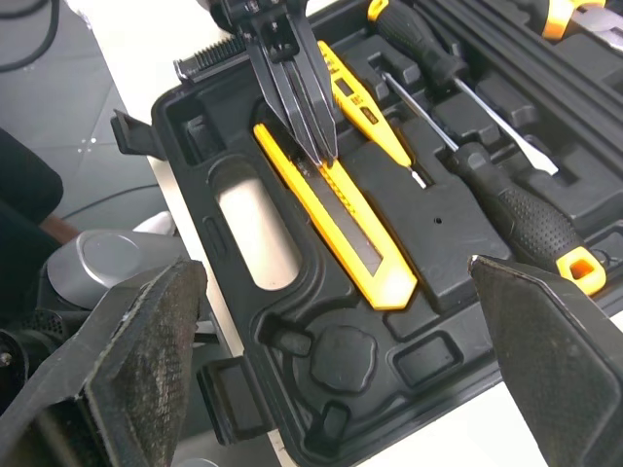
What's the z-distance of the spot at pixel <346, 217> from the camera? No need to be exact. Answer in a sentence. Seen from the camera, the spot at pixel <346, 217> lies at a depth of 0.19 metres.
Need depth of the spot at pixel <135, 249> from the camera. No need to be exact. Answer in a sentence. The z-distance from the camera to the spot at pixel <135, 249> is 0.41 metres.
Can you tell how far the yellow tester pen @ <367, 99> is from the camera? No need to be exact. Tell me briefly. The depth of the yellow tester pen @ <367, 99> is 0.21 metres.
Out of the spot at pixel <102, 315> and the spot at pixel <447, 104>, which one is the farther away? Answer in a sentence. Measured from the camera, the farther of the spot at pixel <102, 315> and the spot at pixel <447, 104> is the spot at pixel <447, 104>.
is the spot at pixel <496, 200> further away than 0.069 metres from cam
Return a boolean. true
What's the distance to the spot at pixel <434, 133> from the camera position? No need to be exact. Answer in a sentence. The z-distance from the camera to the spot at pixel <434, 133> is 0.19 metres.
